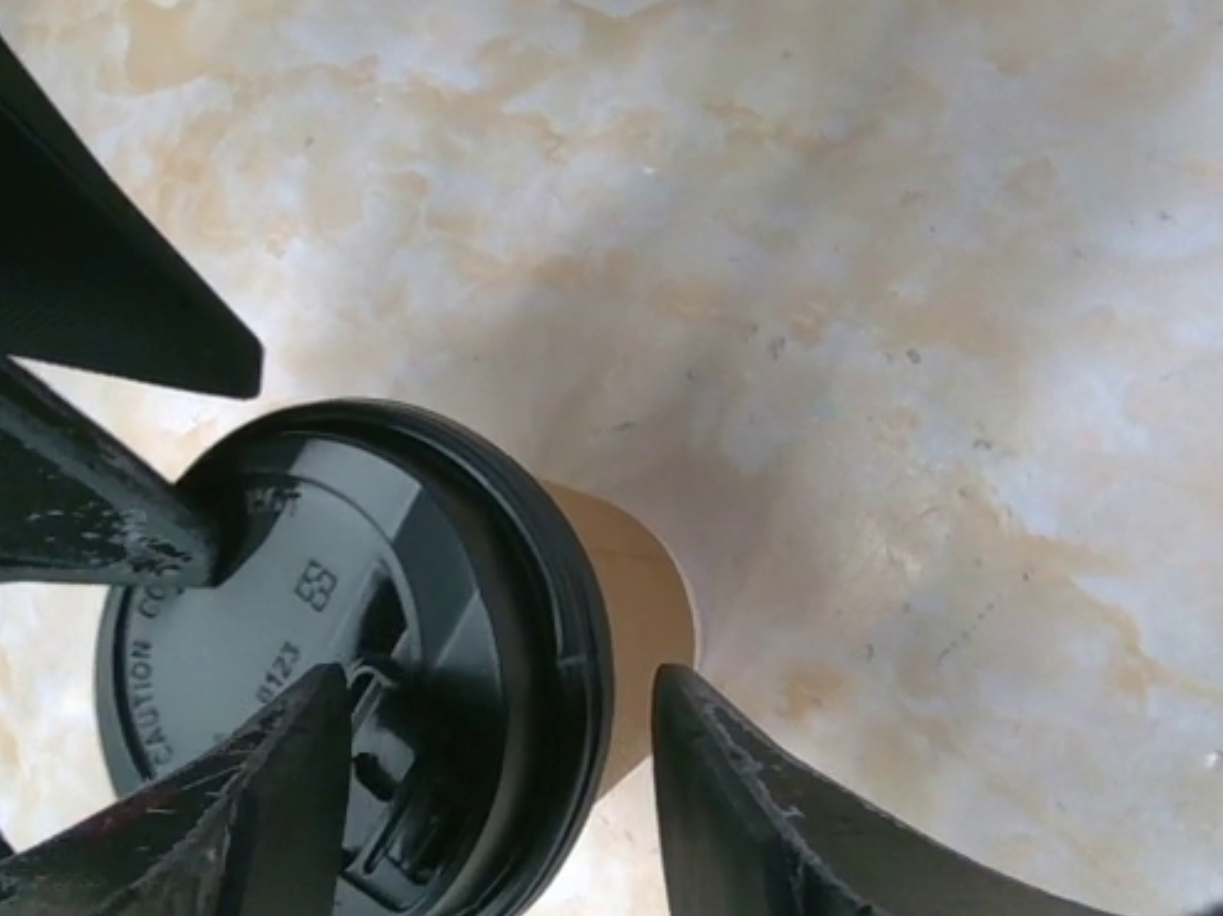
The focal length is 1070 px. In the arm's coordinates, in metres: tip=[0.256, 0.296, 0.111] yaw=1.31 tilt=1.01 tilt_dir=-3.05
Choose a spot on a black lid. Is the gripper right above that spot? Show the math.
Black lid: at (409, 573)
Going straight down, the gripper lands at: (501, 689)
Offset right in the picture ≈ -0.013 m
Offset up in the picture ≈ 0.016 m
Picture right, in the arm's axes = (cos(yaw), sin(yaw)) = (cos(1.31), sin(1.31)) = (0.258, 0.966)
Picture up, in the arm's axes = (-sin(yaw), cos(yaw)) = (-0.966, 0.258)
Move = offset right * picture right + offset up * picture up = -0.013 * (0.258, 0.966) + 0.016 * (-0.966, 0.258) = (-0.019, -0.008) m
New position = tip + move = (0.256, 0.296) + (-0.019, -0.008) = (0.237, 0.288) m
Length of the move = sqrt((-0.019)^2 + (-0.008)^2) = 0.021 m
Lined up (within 0.02 m)? 0.021 >= 0.02, so no
